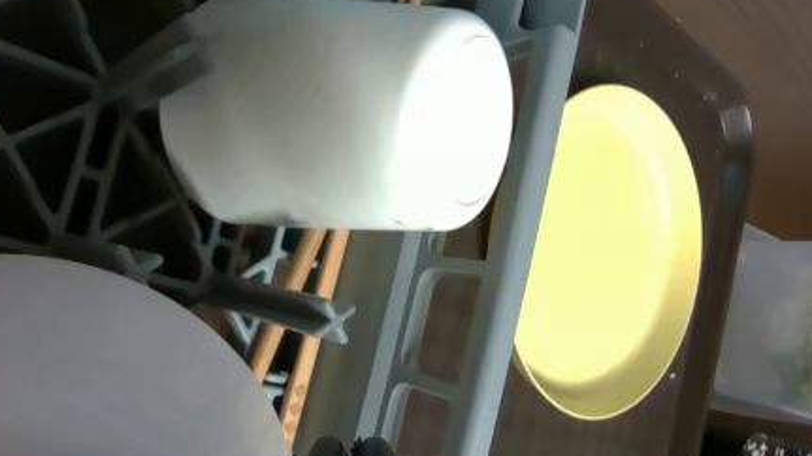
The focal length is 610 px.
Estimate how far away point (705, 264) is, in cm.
43.5
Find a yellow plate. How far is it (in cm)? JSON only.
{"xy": [613, 279], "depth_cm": 37.6}
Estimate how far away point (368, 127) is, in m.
0.153
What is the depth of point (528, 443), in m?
0.342
